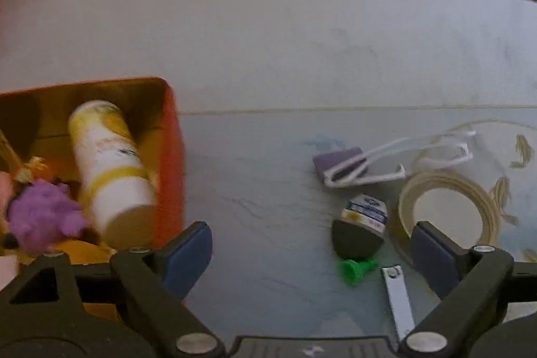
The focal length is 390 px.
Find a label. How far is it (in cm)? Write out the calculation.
Position in the image: (364, 209)
Endpoints: (347, 203), (386, 219)
Span in the image = √((386 − 347)² + (219 − 203)²) = 42 px
True span ≈ 2.9 cm
Distance from the camera = focal length × true span / span in the image = 390 × 2.9 / 42 = 26.9 cm
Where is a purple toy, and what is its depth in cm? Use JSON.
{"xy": [44, 216], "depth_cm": 19.0}
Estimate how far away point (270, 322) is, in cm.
21.3
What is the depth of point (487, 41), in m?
0.469
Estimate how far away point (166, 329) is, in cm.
6.3
